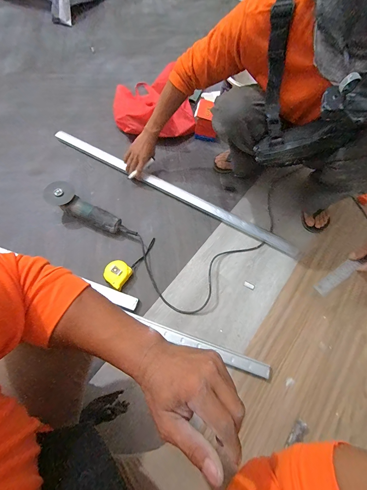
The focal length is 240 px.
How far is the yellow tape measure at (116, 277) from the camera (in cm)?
77.9
